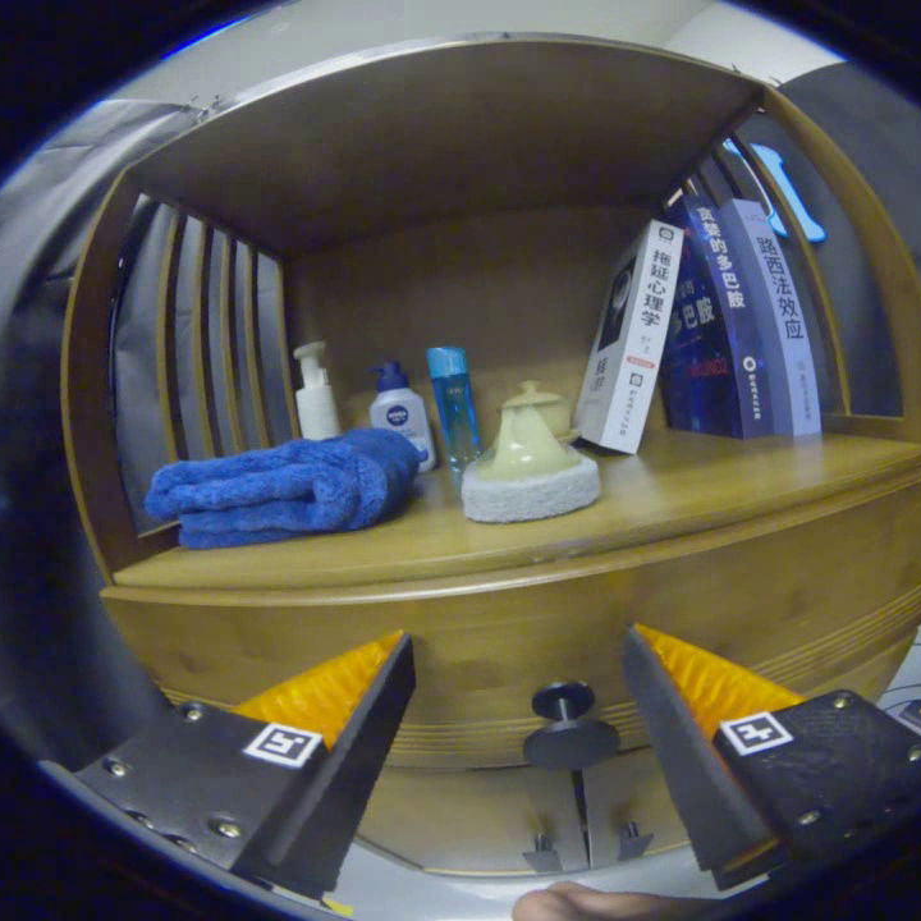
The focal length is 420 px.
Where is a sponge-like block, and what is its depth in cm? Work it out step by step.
Location: (537, 496)
Edge pixels: (463, 502), (597, 475)
Size in pixels = √((597 − 463)² + (502 − 475)²) = 137 px
Real size ≈ 6.9 cm
Distance = focal length × real size ÷ size in pixels = 420 × 6.9 ÷ 137 = 21.2 cm
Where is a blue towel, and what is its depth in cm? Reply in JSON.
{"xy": [305, 488], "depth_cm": 21.2}
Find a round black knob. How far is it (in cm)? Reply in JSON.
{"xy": [566, 746], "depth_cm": 12.2}
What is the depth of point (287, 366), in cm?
45.9
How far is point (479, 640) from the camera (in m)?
0.157
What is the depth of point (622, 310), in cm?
36.5
